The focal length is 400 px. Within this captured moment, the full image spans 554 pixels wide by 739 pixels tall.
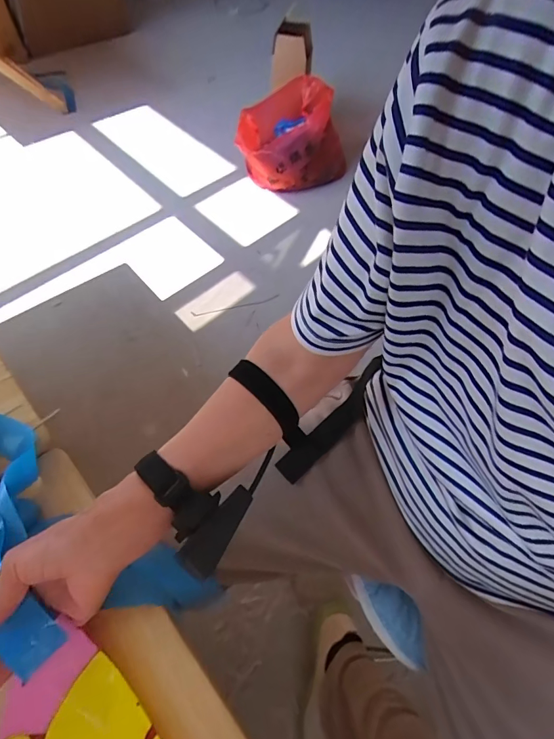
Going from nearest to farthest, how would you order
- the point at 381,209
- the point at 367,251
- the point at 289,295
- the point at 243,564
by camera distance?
1. the point at 381,209
2. the point at 367,251
3. the point at 243,564
4. the point at 289,295

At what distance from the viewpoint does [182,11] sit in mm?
1933

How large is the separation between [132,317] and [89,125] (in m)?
1.06

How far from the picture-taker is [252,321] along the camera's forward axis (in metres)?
1.22

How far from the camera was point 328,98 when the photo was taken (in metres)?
1.35

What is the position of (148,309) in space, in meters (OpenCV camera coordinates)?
(-0.392, -0.184, 1.230)

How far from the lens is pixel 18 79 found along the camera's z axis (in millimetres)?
1706

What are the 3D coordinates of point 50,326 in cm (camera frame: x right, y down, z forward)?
(-66.0, -12.5, 117.1)

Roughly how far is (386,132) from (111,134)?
1.93m

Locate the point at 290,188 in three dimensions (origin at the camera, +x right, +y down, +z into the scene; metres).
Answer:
(0.051, -0.684, 1.519)

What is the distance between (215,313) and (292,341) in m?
0.93

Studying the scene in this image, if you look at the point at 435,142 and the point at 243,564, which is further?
the point at 243,564

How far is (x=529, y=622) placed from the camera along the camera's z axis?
0.36m

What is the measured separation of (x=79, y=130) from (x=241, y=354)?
1.34 meters

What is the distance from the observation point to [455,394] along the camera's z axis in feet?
0.91

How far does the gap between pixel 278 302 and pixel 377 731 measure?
101.5 cm

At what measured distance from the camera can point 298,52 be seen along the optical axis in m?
1.39

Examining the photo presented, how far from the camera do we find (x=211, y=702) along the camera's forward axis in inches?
13.55

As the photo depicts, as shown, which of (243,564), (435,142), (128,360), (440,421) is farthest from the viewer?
(128,360)

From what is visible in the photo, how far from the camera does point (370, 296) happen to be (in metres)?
0.26

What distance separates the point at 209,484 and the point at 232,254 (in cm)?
113.9

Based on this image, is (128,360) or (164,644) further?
(128,360)

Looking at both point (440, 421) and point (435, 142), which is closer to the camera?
point (435, 142)
